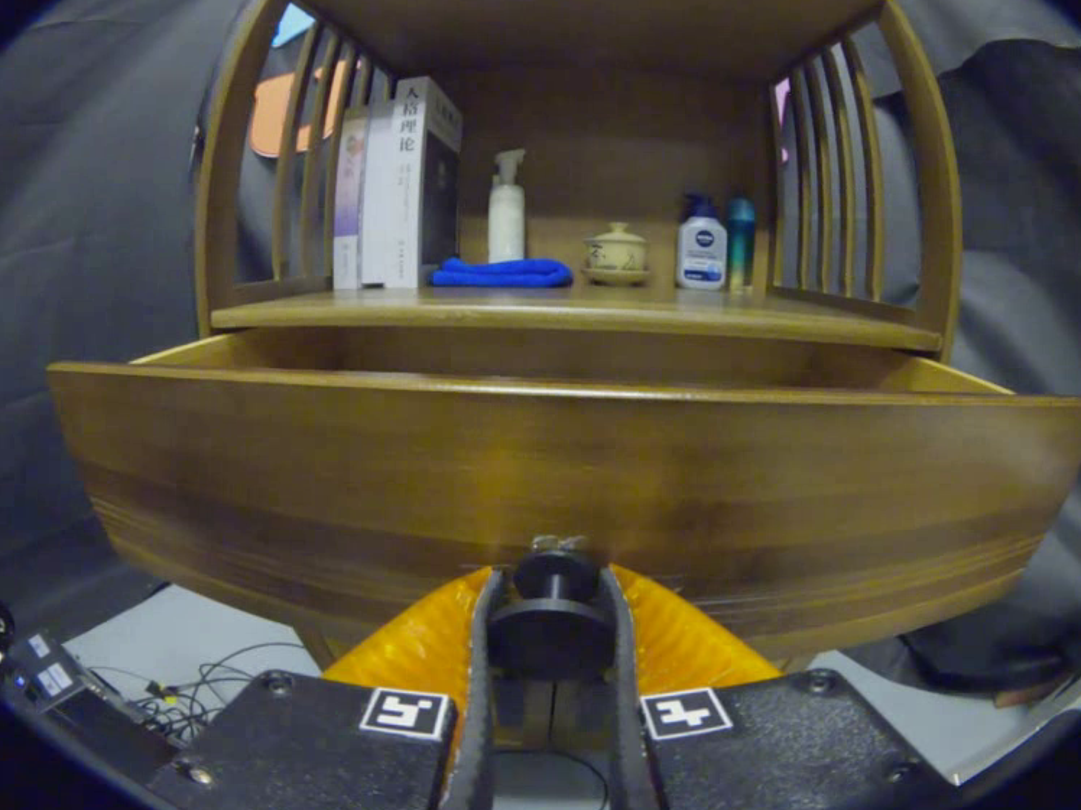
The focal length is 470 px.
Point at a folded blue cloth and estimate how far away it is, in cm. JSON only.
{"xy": [500, 273], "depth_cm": 46.8}
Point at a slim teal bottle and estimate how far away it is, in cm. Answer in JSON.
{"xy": [740, 241], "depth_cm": 57.3}
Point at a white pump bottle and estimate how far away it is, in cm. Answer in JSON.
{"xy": [506, 211], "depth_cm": 54.4}
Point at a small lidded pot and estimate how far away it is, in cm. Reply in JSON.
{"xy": [616, 253], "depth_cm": 53.3}
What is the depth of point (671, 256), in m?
0.601
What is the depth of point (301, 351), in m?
0.351
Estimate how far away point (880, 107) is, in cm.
68.1
